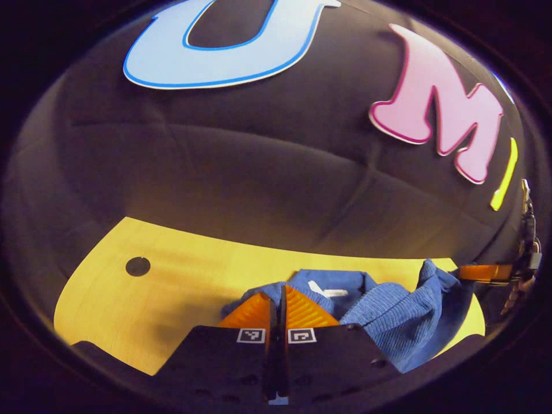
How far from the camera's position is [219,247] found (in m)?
0.378

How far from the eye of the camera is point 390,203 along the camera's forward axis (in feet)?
0.897

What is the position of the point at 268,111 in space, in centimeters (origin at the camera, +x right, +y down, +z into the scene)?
(-0.9, -12.6, 18.7)

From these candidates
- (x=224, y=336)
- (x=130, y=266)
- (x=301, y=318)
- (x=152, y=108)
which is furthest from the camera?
(x=130, y=266)

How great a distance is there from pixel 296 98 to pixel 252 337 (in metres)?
0.237

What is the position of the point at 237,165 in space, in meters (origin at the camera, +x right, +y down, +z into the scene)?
(-0.052, -0.063, 0.238)

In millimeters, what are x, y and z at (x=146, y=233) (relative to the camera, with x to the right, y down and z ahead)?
(-309, 69, 355)

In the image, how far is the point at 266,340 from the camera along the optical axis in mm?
59

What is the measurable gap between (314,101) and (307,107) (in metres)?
0.012

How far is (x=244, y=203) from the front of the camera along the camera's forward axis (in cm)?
28.2

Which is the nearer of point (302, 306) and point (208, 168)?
point (302, 306)

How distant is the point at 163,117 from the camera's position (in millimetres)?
181

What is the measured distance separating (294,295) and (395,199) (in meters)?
0.262

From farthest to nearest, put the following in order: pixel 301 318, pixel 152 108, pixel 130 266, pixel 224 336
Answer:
pixel 130 266 → pixel 152 108 → pixel 301 318 → pixel 224 336

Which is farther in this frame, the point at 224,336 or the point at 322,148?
the point at 322,148

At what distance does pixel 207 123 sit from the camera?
0.195m

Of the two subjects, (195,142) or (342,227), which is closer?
(195,142)

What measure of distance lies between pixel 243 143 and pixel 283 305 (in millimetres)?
203

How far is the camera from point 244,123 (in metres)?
0.198

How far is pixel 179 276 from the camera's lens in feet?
0.991

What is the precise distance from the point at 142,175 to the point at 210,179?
12.6 cm

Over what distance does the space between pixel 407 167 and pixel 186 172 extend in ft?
1.094

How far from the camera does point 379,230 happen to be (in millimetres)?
319
